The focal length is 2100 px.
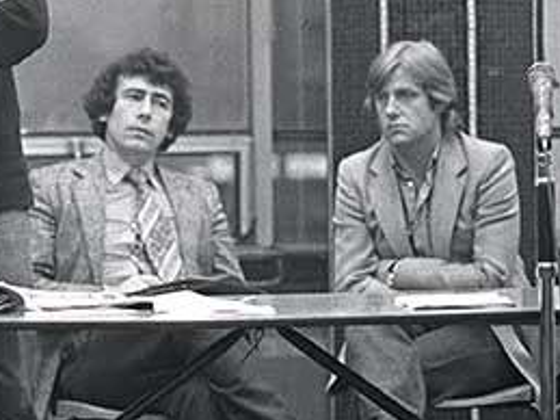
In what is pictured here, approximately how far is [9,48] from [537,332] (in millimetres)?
1269

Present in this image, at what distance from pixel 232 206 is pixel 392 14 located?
85 cm

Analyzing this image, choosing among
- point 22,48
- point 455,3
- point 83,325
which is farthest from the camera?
point 455,3

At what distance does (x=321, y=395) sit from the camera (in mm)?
5713

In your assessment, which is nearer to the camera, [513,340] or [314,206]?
[513,340]

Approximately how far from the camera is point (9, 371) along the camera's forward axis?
406 cm

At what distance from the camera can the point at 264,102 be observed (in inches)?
231

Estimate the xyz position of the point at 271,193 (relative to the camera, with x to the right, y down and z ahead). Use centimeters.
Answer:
(-2, -5, 593)

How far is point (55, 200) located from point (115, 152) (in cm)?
20

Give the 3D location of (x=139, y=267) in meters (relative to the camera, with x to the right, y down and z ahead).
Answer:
(-0.32, 0.13, 4.77)

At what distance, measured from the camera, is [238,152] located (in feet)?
19.4

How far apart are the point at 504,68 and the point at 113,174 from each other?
119cm

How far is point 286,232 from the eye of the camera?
5905mm

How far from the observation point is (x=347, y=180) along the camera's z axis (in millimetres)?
4756

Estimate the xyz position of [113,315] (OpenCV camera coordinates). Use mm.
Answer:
(-280, 177, 3534)

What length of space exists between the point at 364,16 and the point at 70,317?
2.14 m

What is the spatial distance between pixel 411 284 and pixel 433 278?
0.17ft

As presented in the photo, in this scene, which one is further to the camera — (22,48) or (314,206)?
(314,206)

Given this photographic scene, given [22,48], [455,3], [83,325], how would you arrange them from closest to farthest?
[83,325], [22,48], [455,3]

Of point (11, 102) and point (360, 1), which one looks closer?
point (11, 102)

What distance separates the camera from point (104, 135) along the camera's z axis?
4836mm

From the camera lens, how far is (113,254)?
476 cm

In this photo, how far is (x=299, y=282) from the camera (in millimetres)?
5857
